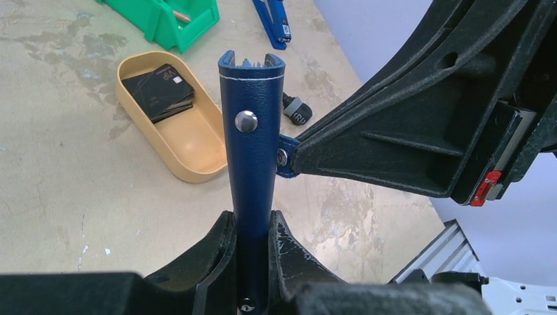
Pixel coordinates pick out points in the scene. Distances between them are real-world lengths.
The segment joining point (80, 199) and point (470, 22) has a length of 385 millimetres.
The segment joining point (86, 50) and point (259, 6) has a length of 366 millimetres.
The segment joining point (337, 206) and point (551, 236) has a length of 413 millimetres.
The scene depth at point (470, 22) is 132 millimetres.
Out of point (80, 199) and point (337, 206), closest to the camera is point (80, 199).
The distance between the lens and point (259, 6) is 659 millimetres.
